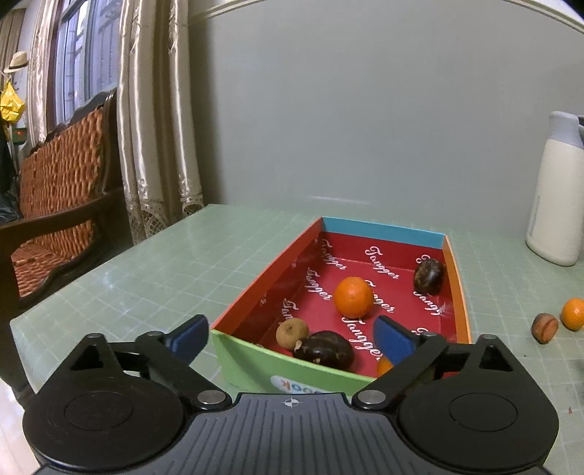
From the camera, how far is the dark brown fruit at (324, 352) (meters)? 0.176 m
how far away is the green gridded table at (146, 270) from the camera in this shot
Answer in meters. 0.353 m
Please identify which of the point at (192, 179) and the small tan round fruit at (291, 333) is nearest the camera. the small tan round fruit at (291, 333)
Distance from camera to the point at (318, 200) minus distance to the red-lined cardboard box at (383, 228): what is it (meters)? 0.273 m
